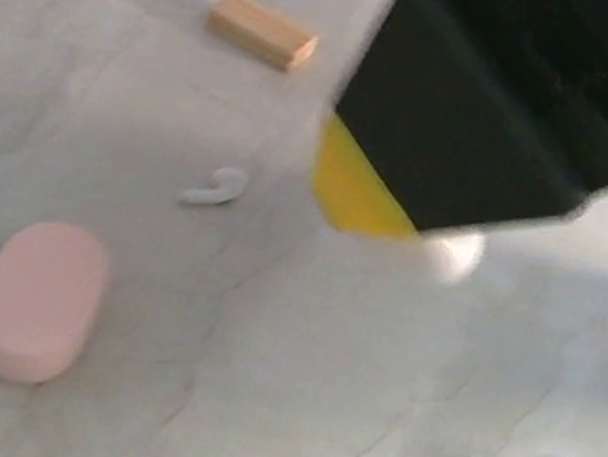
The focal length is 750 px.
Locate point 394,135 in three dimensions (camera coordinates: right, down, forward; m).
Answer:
(0.019, -0.020, 0.162)

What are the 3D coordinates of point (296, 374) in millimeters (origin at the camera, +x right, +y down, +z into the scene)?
(-4, 56, 296)

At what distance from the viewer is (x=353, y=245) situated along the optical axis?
1.150ft

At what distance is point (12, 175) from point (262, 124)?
0.133 m

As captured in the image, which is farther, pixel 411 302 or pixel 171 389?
pixel 411 302

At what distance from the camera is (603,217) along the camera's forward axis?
421 millimetres

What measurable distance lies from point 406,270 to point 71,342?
16.1 cm

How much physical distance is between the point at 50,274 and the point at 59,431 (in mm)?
53

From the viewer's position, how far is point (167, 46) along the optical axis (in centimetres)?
41.1

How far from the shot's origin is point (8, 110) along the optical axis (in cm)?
34.3

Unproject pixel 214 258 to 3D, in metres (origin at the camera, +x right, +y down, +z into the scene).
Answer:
(-0.039, 0.013, 0.321)

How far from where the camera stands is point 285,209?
35.3 centimetres

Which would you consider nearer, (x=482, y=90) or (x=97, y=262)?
(x=482, y=90)

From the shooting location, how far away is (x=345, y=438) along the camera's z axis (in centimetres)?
28.5

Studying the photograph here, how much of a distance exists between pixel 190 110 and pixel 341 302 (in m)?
0.131

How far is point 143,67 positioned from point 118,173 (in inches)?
3.28

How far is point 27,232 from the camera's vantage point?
0.891 ft

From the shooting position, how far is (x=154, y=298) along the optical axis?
29.9cm

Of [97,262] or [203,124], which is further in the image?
[203,124]

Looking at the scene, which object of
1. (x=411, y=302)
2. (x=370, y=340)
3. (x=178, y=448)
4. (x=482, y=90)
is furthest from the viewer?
(x=411, y=302)

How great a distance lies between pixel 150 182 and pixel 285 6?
0.194 m

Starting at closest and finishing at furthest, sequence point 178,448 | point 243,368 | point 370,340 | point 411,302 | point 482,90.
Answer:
point 482,90, point 178,448, point 243,368, point 370,340, point 411,302

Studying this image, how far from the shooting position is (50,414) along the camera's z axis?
0.839 feet
